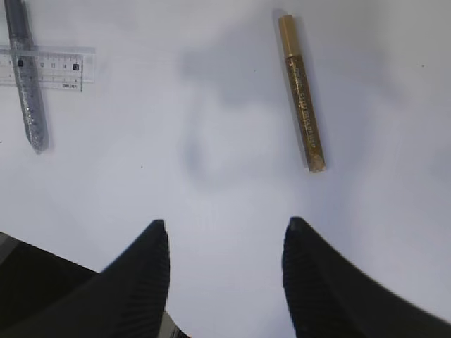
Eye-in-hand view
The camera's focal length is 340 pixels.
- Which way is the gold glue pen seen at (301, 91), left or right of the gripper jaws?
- right
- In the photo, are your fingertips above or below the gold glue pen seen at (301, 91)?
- below
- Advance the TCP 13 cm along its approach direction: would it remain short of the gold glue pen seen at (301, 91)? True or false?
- true
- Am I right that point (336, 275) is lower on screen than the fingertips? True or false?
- true
